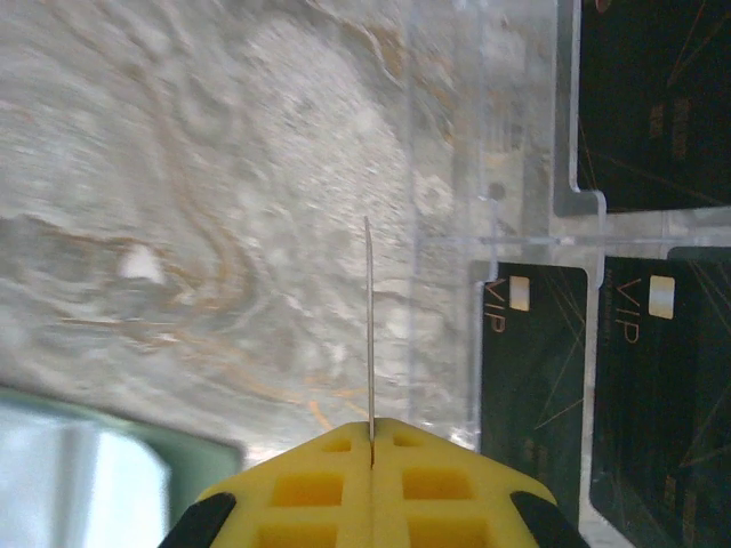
Q: Compute the depth of the spot at pixel column 480, row 222 in camera coordinates.
A: 19.4 centimetres
Q: Give the depth of the spot at pixel column 632, row 281 relative to the camera.
A: 12.2 centimetres
Q: Which of these two is further from the camera: the spot at pixel column 129, row 435, the spot at pixel column 355, row 449?
A: the spot at pixel column 129, row 435
Q: Which has more distance from the camera: the spot at pixel column 573, row 401 or the spot at pixel column 179, row 227?
A: the spot at pixel column 179, row 227
Q: Let me know the depth of the spot at pixel column 327, row 231.
A: 20.3 centimetres
Q: What is the distance between the spot at pixel column 480, row 222 and the spot at pixel column 179, row 227, measured point to point?
A: 13.9 centimetres
